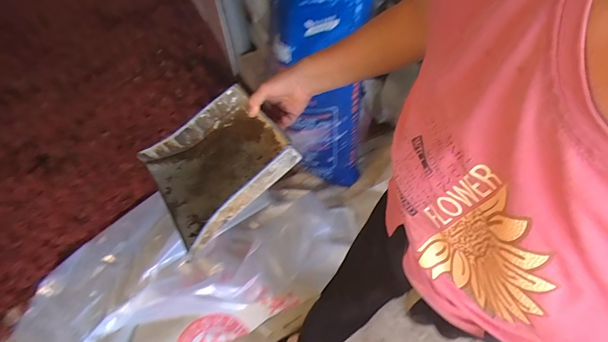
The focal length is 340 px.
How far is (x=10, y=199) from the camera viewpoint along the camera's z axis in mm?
1347

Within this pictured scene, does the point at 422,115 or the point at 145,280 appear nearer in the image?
the point at 422,115

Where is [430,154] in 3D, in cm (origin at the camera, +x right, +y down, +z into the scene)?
(10.6, -1.4, 28.5)

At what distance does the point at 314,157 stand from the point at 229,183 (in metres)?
0.720

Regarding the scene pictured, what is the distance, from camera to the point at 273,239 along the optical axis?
120.7 cm

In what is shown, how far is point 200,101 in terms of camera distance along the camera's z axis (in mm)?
1578

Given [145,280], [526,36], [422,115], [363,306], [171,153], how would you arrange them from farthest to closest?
[145,280], [363,306], [171,153], [422,115], [526,36]

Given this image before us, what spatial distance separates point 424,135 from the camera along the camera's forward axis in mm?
294

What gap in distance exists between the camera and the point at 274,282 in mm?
1135

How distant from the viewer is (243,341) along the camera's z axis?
1141mm

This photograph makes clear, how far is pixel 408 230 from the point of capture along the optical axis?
1.178 feet

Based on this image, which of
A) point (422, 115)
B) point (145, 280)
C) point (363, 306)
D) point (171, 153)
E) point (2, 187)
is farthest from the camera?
point (2, 187)

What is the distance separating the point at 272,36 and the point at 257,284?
0.784 metres

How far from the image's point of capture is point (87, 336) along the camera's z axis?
111.8 cm

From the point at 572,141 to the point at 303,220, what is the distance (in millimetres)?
1133

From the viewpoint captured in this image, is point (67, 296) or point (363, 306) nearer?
point (363, 306)

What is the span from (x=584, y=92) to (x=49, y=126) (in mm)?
1746

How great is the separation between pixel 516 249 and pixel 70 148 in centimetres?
156.6

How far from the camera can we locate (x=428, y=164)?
0.287m

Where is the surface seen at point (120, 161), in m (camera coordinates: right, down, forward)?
(-0.731, -0.036, 1.356)

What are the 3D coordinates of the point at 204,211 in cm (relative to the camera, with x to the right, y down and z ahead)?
(-16.8, 6.8, 57.1)

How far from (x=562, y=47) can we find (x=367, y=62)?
13.22 inches

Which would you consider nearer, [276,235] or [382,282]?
[382,282]
